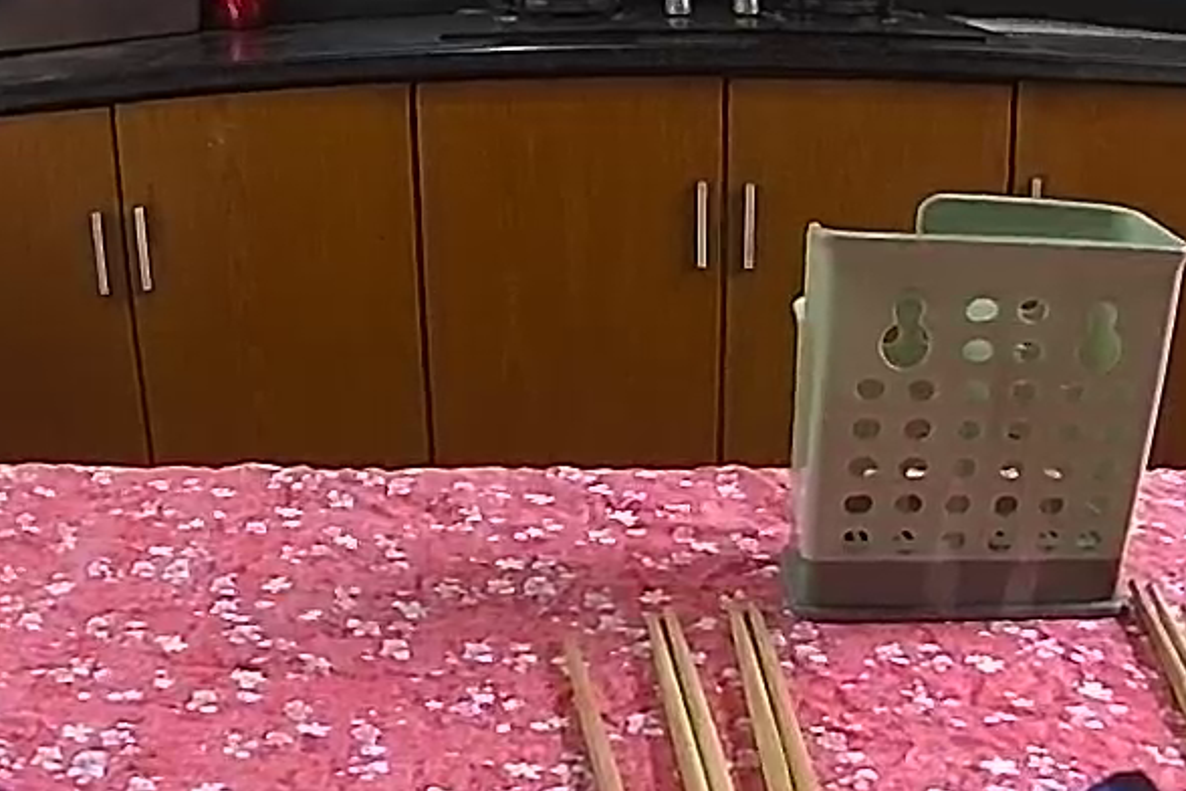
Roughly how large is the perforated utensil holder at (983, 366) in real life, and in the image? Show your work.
True size ≈ 15.3 cm
Edges: (975, 616), (997, 197)
Apparent size = √((997 − 975)² + (616 − 197)²) = 420 px
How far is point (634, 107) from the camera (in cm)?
144.0
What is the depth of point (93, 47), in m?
1.815
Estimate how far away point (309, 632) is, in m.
0.429
